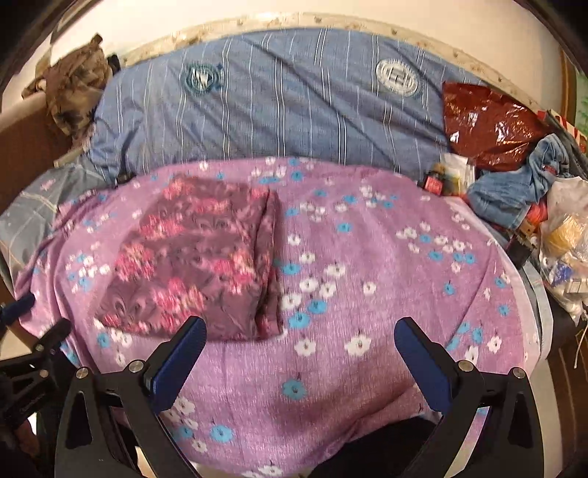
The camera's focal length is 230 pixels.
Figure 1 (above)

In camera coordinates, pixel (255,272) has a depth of 0.224 m.
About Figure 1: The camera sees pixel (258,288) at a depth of 0.212 m.
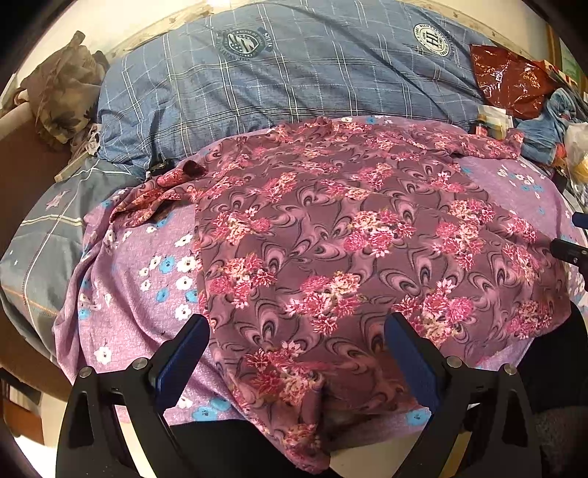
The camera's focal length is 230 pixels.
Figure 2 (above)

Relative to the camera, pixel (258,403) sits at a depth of 0.129 m.
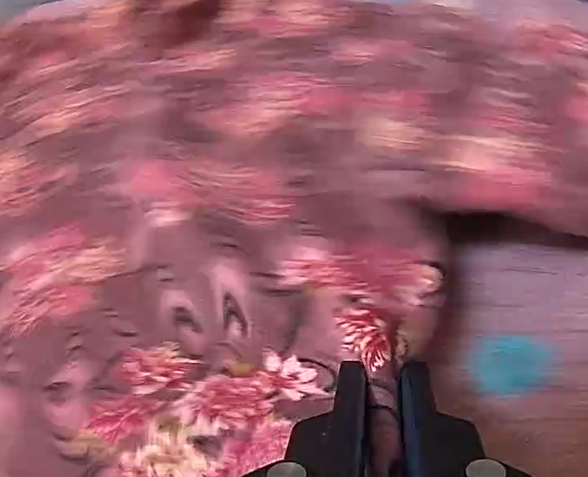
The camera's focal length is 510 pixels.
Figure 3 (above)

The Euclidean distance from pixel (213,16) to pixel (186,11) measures 0.023 m.
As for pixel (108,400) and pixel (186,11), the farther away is pixel (186,11).
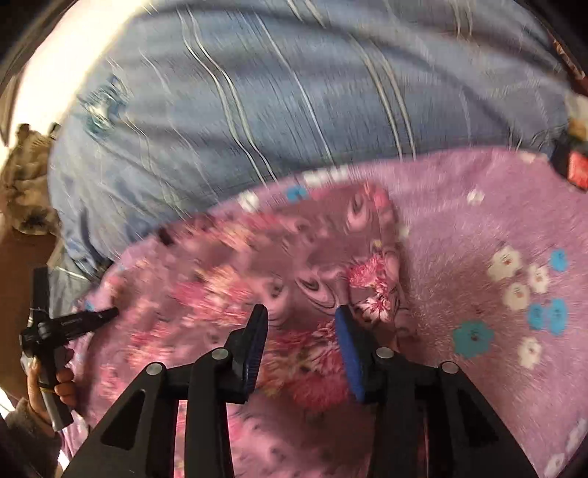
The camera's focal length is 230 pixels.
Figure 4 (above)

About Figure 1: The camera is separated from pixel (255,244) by 0.266 m.
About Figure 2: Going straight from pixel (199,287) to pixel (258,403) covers 0.123 m.
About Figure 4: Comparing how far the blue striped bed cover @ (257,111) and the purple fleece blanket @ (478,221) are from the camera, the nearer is the purple fleece blanket.
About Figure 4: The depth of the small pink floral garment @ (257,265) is 0.195 m.
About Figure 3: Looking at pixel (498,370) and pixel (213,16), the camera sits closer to pixel (498,370).
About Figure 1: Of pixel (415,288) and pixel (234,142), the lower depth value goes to pixel (415,288).
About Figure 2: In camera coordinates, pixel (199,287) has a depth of 0.205 m.
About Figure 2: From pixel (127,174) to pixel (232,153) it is 0.352 m.
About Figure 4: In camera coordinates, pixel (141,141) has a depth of 0.247 m.
